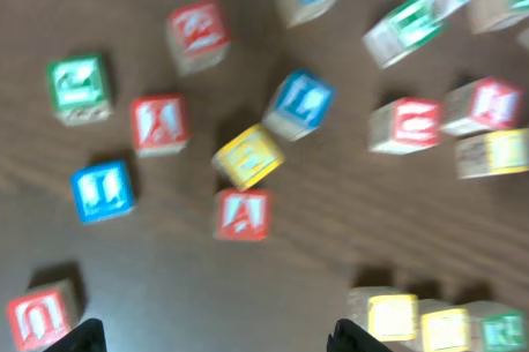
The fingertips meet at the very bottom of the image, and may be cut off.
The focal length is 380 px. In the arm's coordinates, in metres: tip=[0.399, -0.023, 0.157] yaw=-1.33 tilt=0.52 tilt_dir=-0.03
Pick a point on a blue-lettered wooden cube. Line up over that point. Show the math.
Blue-lettered wooden cube: pixel (101, 182)
Where the gripper would land: (176, 267)
Gap right in the image ≈ -0.047 m
Gap up in the image ≈ 0.054 m
Image right, in the arm's axes = (cos(yaw), sin(yaw)) = (cos(-1.33), sin(-1.33)) = (0.238, -0.971)
Image up, in the arm's axes = (-sin(yaw), cos(yaw)) = (0.971, 0.238)
Move = gap right × image right + gap up × image up = -0.047 × (0.238, -0.971) + 0.054 × (0.971, 0.238) = (0.041, 0.058) m
Target = tip + move = (0.399, -0.023) + (0.041, 0.058) = (0.440, 0.035) m
Distance to move = √(0.041² + 0.058²) = 0.071 m
Lined up to begin with (within 0.02 m)? 0.071 ≥ 0.02, so no
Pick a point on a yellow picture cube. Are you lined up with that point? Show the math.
Yellow picture cube: pixel (247, 159)
Where the gripper would land: (176, 267)
Gap right in the image ≈ 0.042 m
Gap up in the image ≈ 0.071 m
Image right, in the arm's axes = (cos(yaw), sin(yaw)) = (cos(-1.33), sin(-1.33)) = (0.238, -0.971)
Image up, in the arm's axes = (-sin(yaw), cos(yaw)) = (0.971, 0.238)
Move = gap right × image right + gap up × image up = 0.042 × (0.238, -0.971) + 0.071 × (0.971, 0.238) = (0.079, -0.024) m
Target = tip + move = (0.399, -0.023) + (0.079, -0.024) = (0.478, -0.047) m
Distance to move = √(0.079² + (-0.024)²) = 0.083 m
Lined up (within 0.02 m)? 0.083 ≥ 0.02, so no
